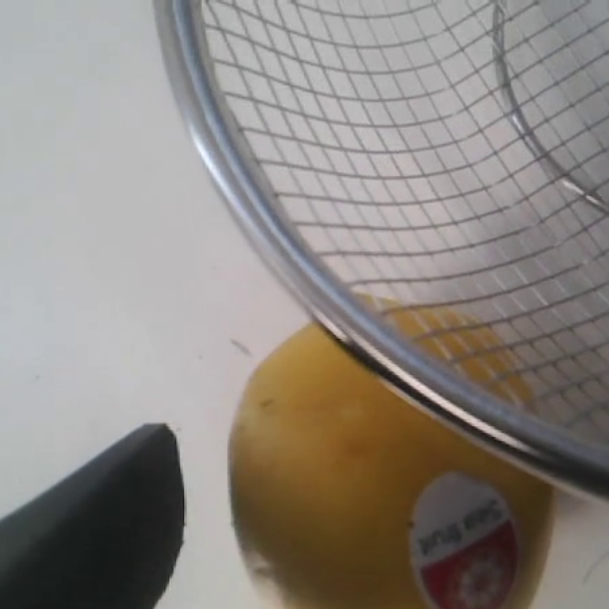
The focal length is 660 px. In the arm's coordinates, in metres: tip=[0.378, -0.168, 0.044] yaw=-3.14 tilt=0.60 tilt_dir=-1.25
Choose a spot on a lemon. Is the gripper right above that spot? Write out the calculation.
Lemon: at (360, 526)
Going straight down, the gripper lands at: (406, 469)
Gap right in the picture ≈ -0.001 m
Gap up in the picture ≈ -0.005 m
Picture right, in the arm's axes = (cos(yaw), sin(yaw)) = (cos(-3.14), sin(-3.14)) = (-1.000, -0.002)
Picture up, in the arm's axes = (-sin(yaw), cos(yaw)) = (0.002, -1.000)
Move = gap right × picture right + gap up × picture up = -0.001 × (-1.000, -0.002) + (-0.005) × (0.002, -1.000) = (0.001, 0.005) m
New position = tip + move = (0.378, -0.168) + (0.001, 0.005) = (0.379, -0.163) m
Length of the move = √(0.001² + 0.005²) = 0.005 m
Lined up (within 0.02 m)? 0.005 < 0.02, so yes
